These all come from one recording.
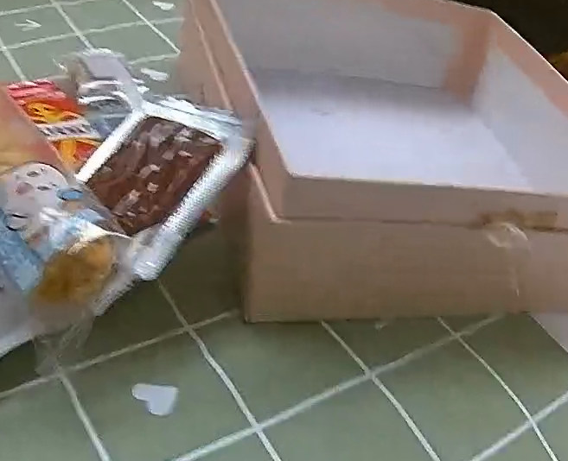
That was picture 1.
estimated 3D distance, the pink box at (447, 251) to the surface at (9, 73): 26cm
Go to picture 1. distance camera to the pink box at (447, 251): 24cm
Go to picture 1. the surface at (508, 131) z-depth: 39cm
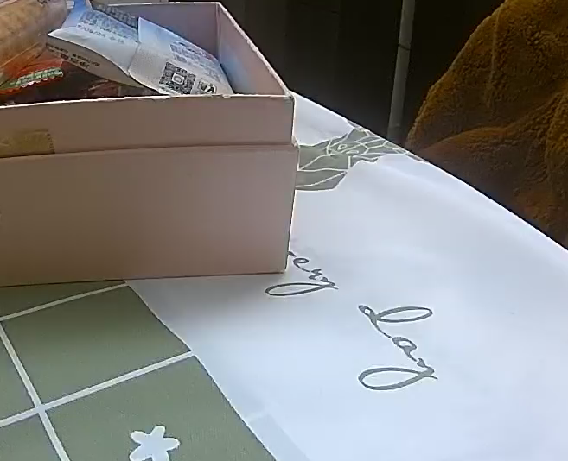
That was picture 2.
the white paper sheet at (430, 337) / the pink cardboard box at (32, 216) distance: 14cm
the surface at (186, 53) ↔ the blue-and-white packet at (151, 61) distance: 4cm
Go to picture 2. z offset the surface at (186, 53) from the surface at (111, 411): 11cm
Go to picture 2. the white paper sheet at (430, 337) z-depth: 21cm
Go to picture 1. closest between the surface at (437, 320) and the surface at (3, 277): the surface at (3, 277)
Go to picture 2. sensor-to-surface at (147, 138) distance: 21cm
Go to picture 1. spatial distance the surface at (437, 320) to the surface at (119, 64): 22cm
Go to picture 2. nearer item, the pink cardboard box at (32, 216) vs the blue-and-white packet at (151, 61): the pink cardboard box
